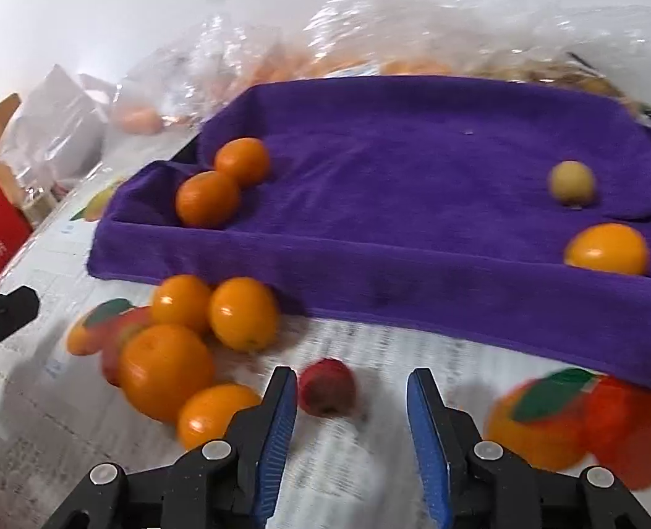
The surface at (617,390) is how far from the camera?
The depth is 4.5 in.

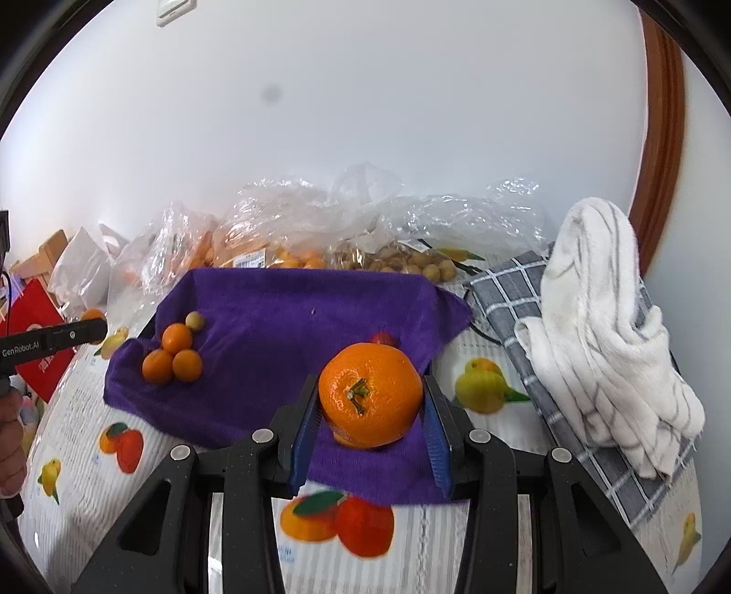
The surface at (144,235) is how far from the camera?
The depth is 13.8 in.

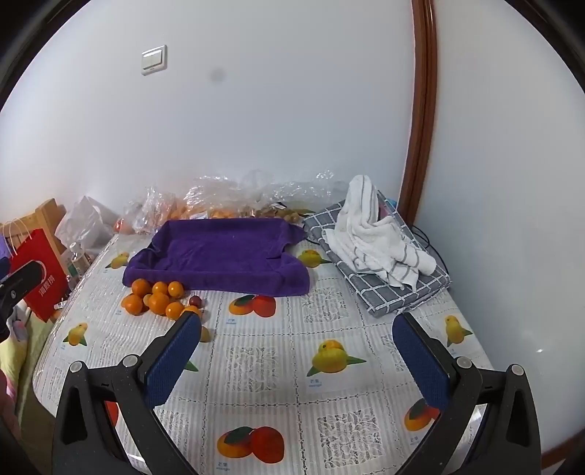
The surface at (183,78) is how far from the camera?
The depth is 17.2 in.

